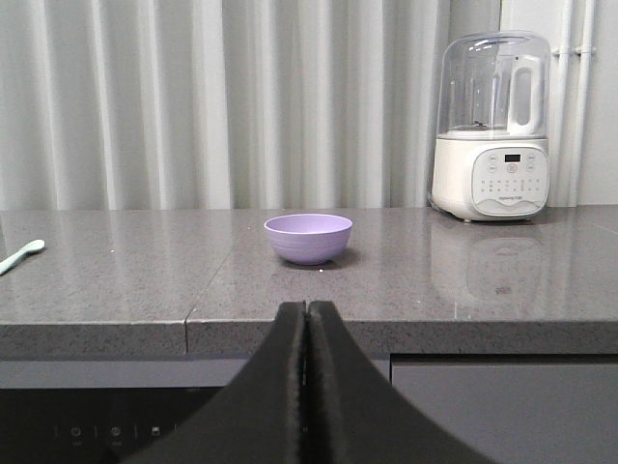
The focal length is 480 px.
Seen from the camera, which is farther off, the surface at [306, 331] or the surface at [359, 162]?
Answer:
the surface at [359, 162]
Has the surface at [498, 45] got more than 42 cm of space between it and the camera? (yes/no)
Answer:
yes
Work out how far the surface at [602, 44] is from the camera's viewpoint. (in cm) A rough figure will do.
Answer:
106 cm
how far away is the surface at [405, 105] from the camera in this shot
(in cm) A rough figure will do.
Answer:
113 cm
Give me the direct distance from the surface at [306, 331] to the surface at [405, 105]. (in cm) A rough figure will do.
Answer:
110 cm
